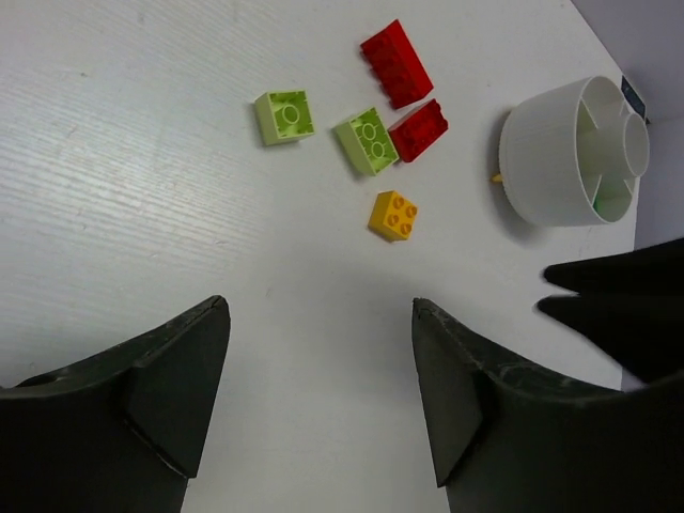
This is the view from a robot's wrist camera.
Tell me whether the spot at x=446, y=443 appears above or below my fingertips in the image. The spot at x=446, y=443 appears below the fingertips in the image.
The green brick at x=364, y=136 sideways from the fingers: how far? The lateral offset of the green brick at x=364, y=136 from the gripper fingertips is 28 mm right.
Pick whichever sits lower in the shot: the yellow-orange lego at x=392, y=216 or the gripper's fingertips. The gripper's fingertips are lower in the shot.
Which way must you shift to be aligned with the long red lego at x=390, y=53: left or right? In the photo, the long red lego at x=390, y=53 is found to the right of the gripper.
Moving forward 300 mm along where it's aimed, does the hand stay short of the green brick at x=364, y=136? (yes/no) no
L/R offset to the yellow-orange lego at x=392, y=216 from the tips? The off-center distance of the yellow-orange lego at x=392, y=216 from the gripper centerline is 52 mm right.
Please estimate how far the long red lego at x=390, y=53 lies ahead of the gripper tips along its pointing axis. The remaining forward travel before the fingers are even with the long red lego at x=390, y=53 is 263 mm.
